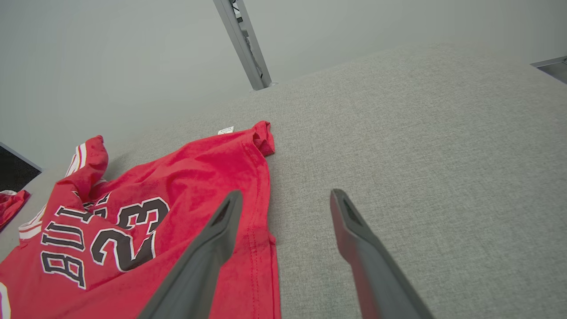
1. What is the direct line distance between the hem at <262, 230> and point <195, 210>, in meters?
Looks like 0.087 meters.
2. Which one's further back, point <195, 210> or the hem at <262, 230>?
Point <195, 210> is deeper.
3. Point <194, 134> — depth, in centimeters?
Close to 35.9 centimeters.
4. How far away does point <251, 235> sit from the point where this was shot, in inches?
Depth: 7.1 inches.
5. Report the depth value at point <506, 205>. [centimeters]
Approximately 16.0 centimeters.
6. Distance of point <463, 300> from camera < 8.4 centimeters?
No
